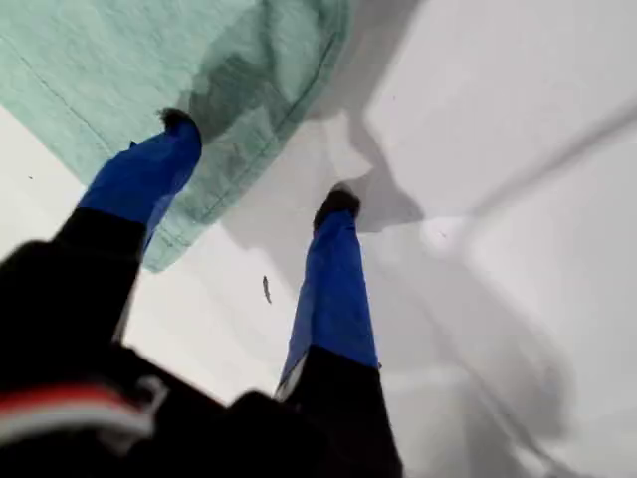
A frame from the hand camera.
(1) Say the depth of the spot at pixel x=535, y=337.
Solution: 15.3 centimeters.
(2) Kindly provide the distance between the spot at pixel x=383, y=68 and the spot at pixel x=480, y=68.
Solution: 2.4 centimeters.
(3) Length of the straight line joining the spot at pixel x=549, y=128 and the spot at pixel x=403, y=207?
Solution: 4.5 centimeters.
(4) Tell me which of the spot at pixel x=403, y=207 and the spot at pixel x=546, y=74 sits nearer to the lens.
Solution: The spot at pixel x=546, y=74.
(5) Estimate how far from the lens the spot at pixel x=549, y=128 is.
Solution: 12.1 centimeters.
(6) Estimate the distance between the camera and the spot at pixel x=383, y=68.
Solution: 13.0 centimeters.
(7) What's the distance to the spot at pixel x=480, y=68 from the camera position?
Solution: 12.0 centimeters.
